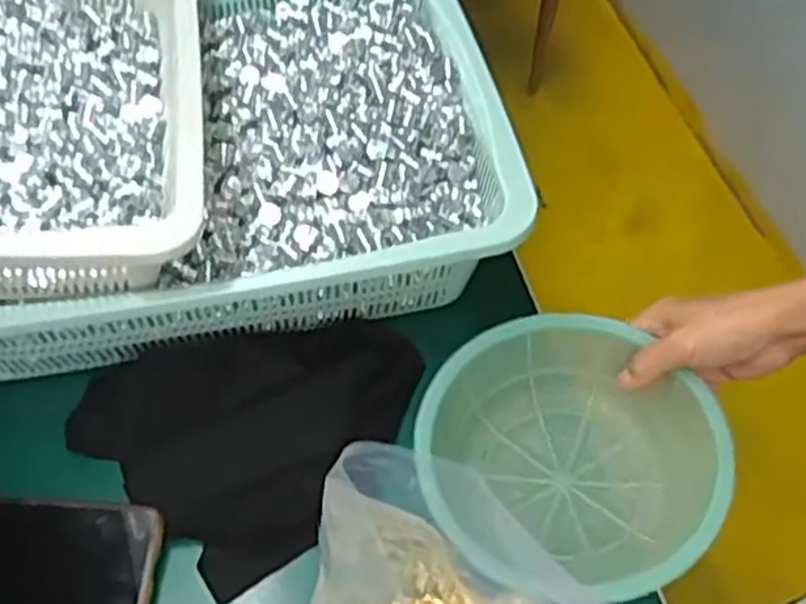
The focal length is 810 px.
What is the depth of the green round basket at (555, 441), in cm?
52.7
